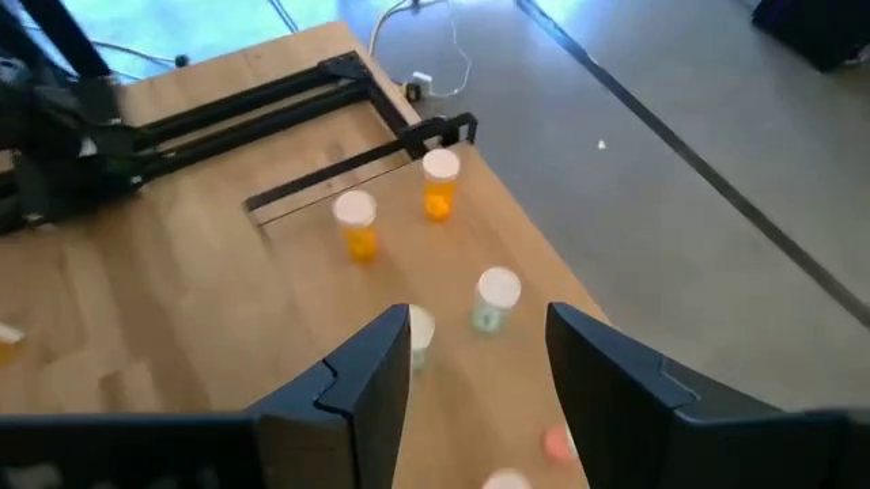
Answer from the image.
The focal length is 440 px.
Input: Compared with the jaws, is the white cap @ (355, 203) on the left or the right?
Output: Left, no doubt.
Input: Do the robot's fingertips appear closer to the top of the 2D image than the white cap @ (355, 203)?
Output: No.
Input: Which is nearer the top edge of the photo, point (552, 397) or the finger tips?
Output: The finger tips are closer to the top edge than point (552, 397).
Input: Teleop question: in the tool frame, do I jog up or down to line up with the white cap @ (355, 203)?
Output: It's down.
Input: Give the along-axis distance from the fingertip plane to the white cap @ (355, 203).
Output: 188 millimetres forward.
